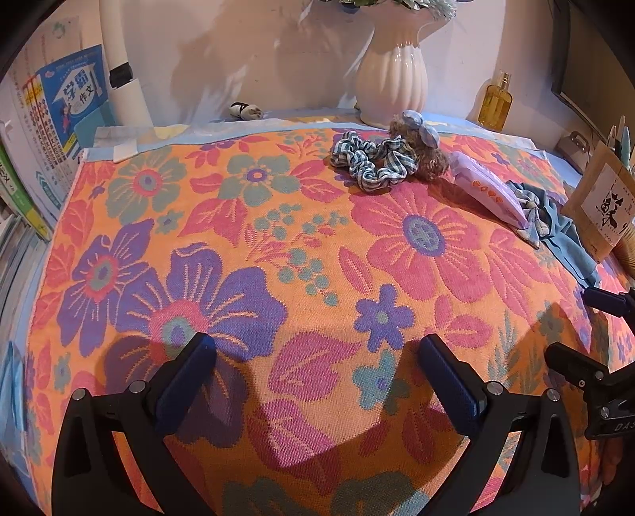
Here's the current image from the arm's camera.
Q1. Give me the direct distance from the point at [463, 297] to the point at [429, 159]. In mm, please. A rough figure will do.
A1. 111 mm

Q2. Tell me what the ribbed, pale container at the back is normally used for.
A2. It is normally used for holding and displaying flowers.

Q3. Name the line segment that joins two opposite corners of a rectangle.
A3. It is called a diagonal.

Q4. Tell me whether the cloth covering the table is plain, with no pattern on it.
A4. No, it's patterned.

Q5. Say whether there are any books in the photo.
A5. Yes, there are.

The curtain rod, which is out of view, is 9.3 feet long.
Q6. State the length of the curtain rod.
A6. The curtain rod is 9.3 feet long.

